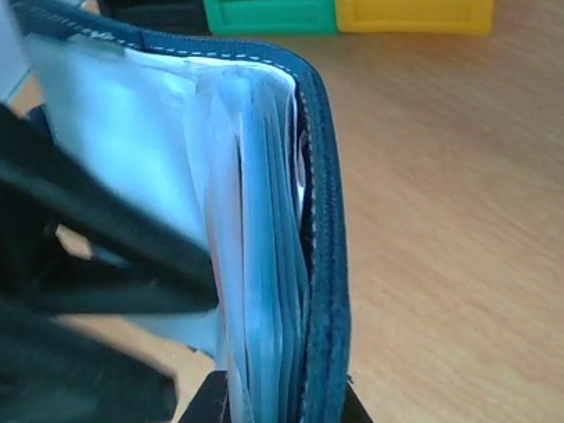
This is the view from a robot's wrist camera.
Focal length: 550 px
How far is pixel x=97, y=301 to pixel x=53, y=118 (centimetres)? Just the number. 5.3
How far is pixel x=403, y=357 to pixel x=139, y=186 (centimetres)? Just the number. 30.4
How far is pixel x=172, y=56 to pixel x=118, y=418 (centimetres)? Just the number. 7.8
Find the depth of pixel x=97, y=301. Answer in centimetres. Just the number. 15.5
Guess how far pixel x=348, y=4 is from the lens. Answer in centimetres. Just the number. 43.3
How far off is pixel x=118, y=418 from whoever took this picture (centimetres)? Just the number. 11.4
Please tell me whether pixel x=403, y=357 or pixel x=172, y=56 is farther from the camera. pixel x=403, y=357
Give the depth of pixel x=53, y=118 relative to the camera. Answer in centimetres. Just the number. 14.7
